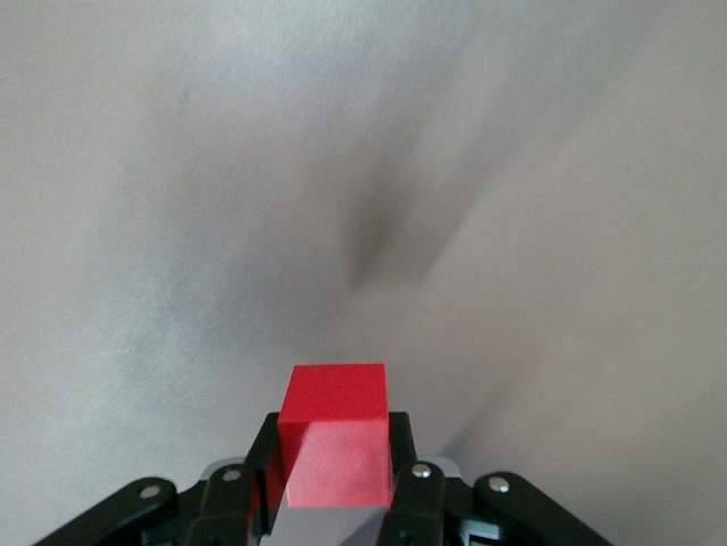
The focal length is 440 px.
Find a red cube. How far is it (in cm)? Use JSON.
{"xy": [334, 414], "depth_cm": 14.2}
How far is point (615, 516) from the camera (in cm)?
33.5
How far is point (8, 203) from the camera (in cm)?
19.0
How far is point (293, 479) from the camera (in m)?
0.143
